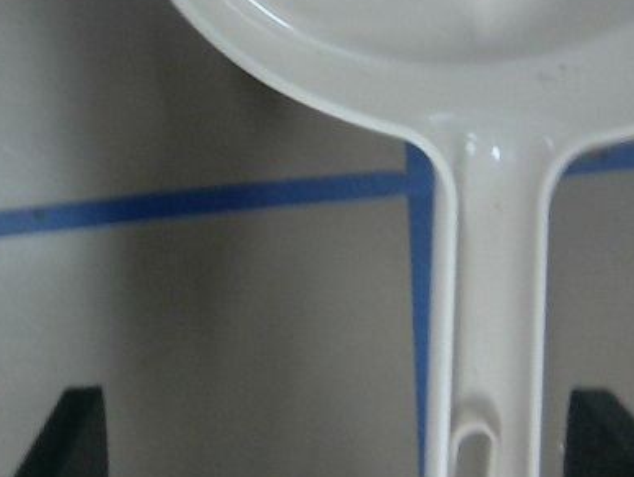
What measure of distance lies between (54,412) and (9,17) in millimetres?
158

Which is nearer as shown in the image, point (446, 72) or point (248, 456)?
point (446, 72)

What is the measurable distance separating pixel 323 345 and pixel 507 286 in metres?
0.078

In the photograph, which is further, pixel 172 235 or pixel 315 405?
pixel 315 405

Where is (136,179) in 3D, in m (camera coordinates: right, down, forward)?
(-0.063, -0.021, 0.260)

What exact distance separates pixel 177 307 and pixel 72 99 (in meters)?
0.083

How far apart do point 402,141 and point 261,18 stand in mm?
65

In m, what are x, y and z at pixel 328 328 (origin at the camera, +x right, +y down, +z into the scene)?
(0.004, 0.033, 0.284)

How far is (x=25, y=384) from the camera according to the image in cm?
27.8

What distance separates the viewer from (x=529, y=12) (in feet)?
0.834

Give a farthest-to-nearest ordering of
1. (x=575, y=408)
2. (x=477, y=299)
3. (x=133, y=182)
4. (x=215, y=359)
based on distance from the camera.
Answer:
(x=215, y=359), (x=133, y=182), (x=477, y=299), (x=575, y=408)

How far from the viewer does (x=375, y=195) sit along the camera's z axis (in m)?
0.271

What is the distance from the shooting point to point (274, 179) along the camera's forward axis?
266 mm

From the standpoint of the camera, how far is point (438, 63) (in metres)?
0.254

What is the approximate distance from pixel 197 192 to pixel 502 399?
0.401ft

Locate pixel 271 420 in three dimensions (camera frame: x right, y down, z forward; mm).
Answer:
(-18, 70, 293)

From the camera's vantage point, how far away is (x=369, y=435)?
0.983 feet

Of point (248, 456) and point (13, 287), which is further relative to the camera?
point (248, 456)

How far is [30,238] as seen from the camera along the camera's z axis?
0.262 m

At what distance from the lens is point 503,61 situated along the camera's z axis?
0.836ft

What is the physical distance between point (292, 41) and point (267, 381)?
0.126 meters

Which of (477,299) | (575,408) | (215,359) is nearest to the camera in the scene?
(575,408)

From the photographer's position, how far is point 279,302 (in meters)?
0.279
